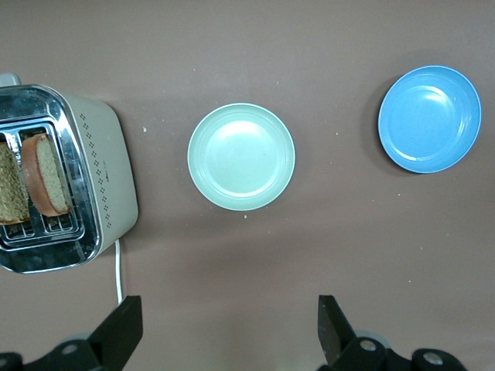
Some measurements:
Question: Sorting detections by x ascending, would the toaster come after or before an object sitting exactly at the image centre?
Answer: before

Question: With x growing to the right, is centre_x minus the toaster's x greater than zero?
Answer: yes

